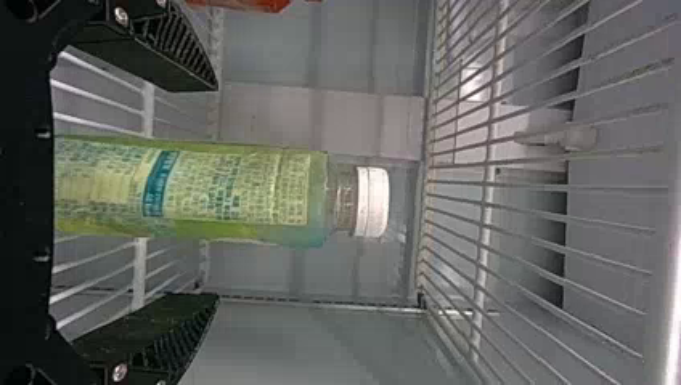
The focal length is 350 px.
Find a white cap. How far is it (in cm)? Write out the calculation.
Location: (371, 177)
Endpoints: (370, 237), (374, 169)
Span in the image = sqrt((374 - 370)**2 + (237 - 169)**2) = 68 px
Actual span ~ 3.7 cm
Depth = focal length * actual span / span in the image = 350 * 3.7 / 68 = 19.0 cm
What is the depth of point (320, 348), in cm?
32.4
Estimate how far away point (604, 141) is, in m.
0.408
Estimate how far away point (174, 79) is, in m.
0.170
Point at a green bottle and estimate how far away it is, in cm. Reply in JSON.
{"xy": [145, 188], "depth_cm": 16.8}
